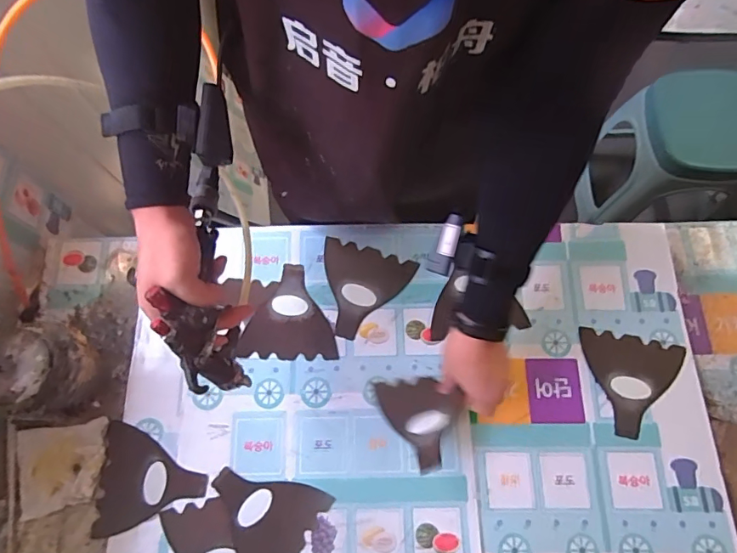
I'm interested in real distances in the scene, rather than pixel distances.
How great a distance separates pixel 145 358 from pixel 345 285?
0.289 meters

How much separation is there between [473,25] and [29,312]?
2.171ft

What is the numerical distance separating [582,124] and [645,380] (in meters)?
0.388

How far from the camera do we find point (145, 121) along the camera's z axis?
411 millimetres

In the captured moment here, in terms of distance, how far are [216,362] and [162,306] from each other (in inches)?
3.22

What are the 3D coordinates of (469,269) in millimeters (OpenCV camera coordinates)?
(104, -7, 496)

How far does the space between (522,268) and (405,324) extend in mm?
212

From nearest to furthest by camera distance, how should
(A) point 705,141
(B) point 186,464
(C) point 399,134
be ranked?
1. (C) point 399,134
2. (B) point 186,464
3. (A) point 705,141

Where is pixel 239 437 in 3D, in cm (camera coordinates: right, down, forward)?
(-16.7, 20.9, 61.2)

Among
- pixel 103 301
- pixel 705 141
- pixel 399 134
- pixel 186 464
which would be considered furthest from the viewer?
pixel 705 141

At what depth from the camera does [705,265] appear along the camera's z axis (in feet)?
2.261

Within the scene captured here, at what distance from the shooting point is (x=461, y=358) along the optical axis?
0.527 meters

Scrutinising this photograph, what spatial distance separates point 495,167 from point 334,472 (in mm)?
410

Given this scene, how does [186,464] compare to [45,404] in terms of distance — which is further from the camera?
[186,464]

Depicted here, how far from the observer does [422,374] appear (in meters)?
0.641

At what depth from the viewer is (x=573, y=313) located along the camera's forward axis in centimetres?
65.8

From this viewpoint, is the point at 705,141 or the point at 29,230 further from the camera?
the point at 705,141

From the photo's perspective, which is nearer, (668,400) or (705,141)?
(668,400)

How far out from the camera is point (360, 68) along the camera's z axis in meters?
0.347

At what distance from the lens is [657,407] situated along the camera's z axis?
2.036 feet

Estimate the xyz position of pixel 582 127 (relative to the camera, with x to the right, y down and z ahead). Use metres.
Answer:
(0.183, -0.127, 0.415)

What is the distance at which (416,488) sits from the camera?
59.1 centimetres

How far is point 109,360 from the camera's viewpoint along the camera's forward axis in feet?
2.075
